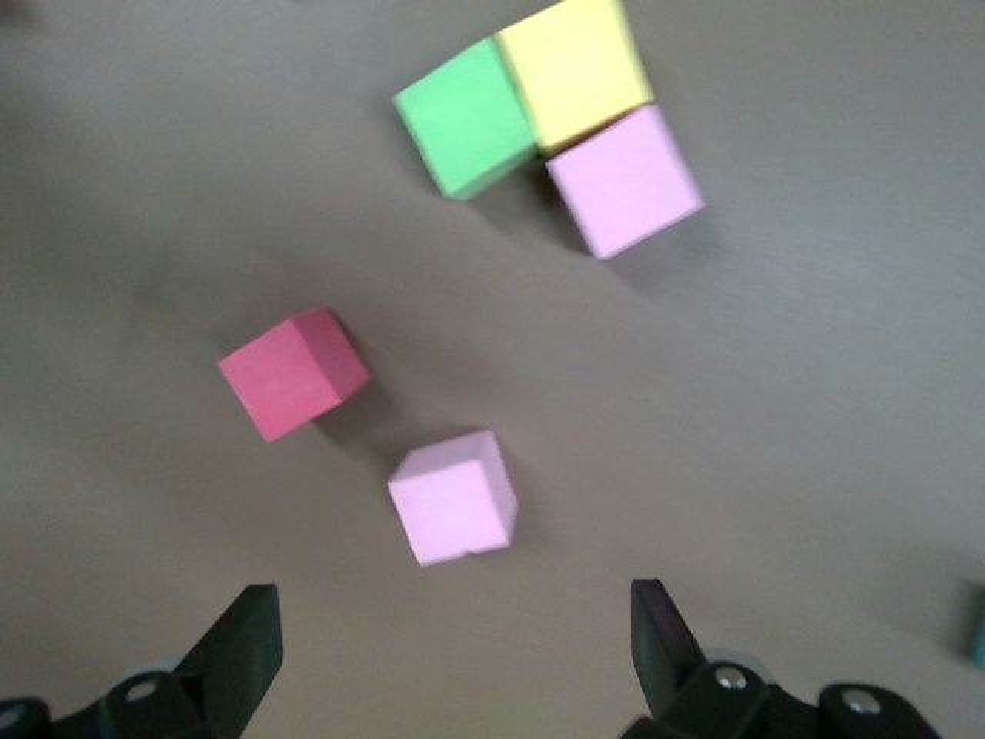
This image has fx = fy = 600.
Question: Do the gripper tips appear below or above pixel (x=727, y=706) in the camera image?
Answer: Above.

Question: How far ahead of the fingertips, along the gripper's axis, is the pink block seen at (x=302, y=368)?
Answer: 20.1 cm.

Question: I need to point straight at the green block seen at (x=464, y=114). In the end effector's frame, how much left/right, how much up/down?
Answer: Left: 0.5 cm and up: 17.9 cm.

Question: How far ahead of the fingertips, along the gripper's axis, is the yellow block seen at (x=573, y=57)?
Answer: 16.8 cm.

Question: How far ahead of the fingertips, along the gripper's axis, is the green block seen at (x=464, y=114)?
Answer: 17.7 cm.

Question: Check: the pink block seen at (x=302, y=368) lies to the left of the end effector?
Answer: Yes.

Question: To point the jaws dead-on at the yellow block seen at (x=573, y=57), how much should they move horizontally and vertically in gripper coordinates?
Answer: Right: 5.3 cm and up: 20.5 cm.

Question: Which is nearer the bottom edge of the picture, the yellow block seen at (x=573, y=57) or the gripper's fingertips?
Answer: The gripper's fingertips.

